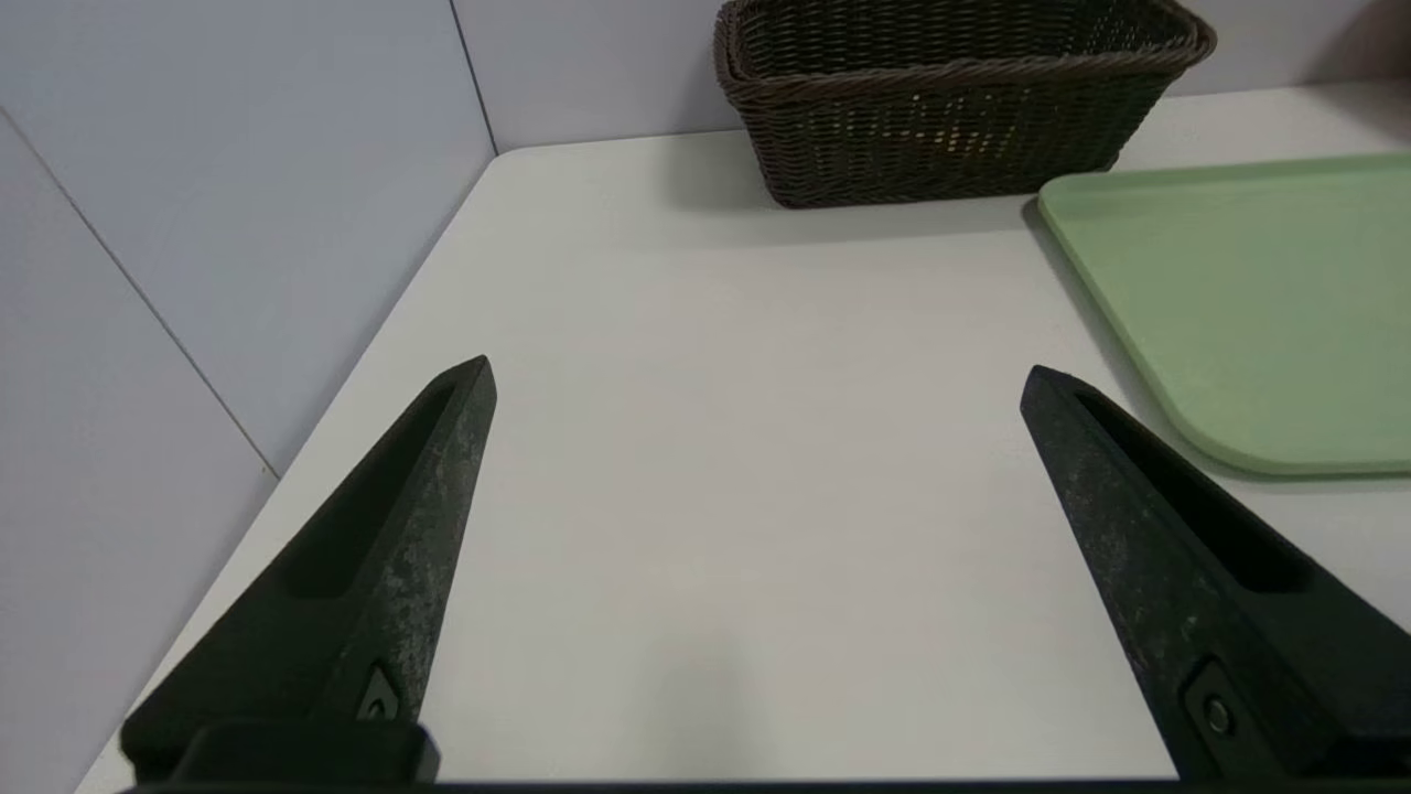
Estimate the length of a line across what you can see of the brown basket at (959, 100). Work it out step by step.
Physical size ~ 26.0 cm
Opposite edges: (730, 104), (1155, 104)
Size in pixels = 1155 - 730 = 425 px
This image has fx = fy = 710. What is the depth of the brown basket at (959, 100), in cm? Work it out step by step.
Depth = focal length * physical size / size in pixels = 710 * 26.0 / 425 = 43.4 cm
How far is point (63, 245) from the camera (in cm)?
25.7
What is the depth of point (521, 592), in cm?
29.1
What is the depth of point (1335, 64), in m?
0.567
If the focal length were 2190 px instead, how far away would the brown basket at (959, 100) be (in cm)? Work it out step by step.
Depth = focal length * physical size / size in pixels = 2190 * 26.0 / 425 = 134.0 cm
